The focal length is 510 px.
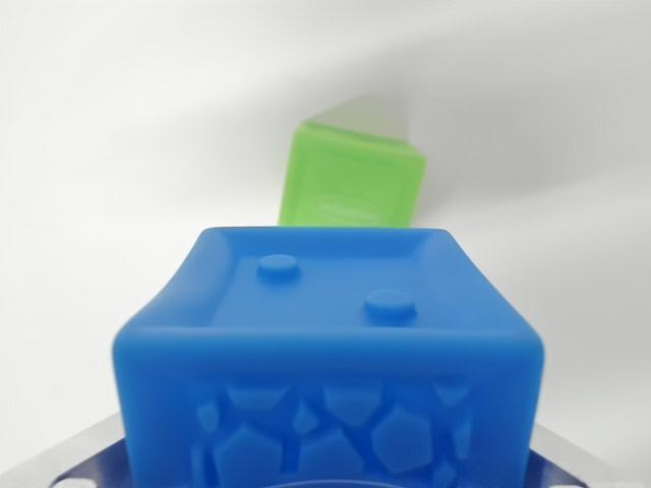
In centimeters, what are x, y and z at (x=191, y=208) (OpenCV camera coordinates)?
(-7.2, -1.9, 26.1)

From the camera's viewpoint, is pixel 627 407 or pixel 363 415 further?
pixel 627 407

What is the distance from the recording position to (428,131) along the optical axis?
0.818 ft

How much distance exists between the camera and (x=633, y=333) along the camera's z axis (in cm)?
28.0

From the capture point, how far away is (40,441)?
0.30m

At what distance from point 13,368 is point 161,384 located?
27.5 centimetres

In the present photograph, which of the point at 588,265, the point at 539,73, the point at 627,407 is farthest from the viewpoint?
the point at 627,407

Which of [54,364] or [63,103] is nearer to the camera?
[63,103]

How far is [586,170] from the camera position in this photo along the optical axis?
0.835 feet

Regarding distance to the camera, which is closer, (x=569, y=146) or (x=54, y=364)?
(x=569, y=146)

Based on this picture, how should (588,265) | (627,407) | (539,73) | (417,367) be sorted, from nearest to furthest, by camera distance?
(417,367) → (539,73) → (588,265) → (627,407)

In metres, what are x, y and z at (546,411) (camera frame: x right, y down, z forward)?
(0.121, 0.094, 0.295)

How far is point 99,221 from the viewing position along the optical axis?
264mm

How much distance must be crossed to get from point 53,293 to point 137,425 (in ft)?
0.78

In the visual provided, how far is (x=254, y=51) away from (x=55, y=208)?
0.421 ft

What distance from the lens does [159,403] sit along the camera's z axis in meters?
0.07

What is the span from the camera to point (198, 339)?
68 mm

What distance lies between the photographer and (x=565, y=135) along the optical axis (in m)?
0.25

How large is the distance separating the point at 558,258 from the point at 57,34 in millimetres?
266

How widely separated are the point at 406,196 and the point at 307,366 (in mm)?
146

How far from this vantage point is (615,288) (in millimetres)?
273

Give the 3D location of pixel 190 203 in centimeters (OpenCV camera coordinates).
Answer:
(-7.2, -2.1, 26.1)

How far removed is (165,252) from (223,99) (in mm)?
84
